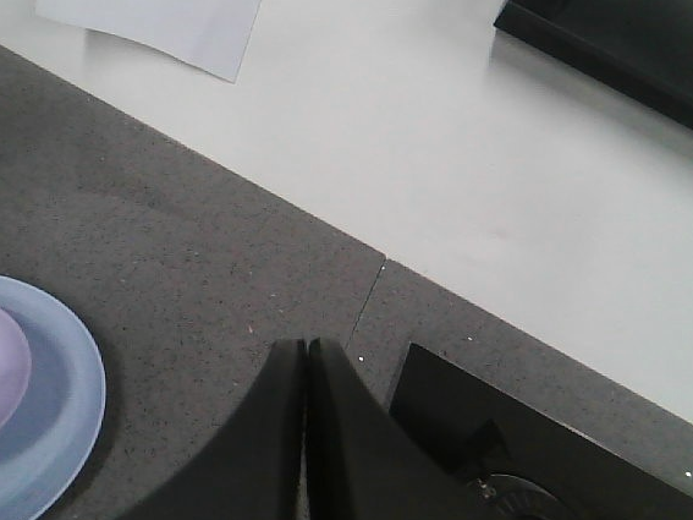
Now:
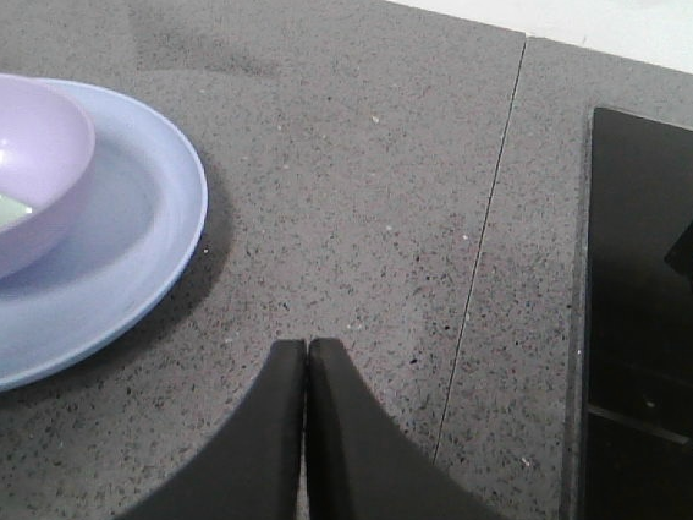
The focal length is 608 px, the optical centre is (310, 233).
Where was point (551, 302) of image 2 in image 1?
hidden
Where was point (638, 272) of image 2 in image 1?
hidden
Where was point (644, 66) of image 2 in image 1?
[462, 302]
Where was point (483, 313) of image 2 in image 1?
out of view
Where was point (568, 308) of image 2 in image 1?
out of view
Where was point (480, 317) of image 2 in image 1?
out of view
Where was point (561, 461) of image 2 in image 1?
out of view
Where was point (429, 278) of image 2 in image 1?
hidden
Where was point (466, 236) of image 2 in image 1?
hidden
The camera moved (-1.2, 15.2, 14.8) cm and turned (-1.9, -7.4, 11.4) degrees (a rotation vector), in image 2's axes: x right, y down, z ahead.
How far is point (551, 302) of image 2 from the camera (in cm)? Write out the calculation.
Same point in image 1: hidden, so can't triangulate
Estimated depth: about 31.9 cm
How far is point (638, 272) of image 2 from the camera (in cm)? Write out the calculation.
Same point in image 1: hidden, so can't triangulate
Estimated depth: about 33.4 cm
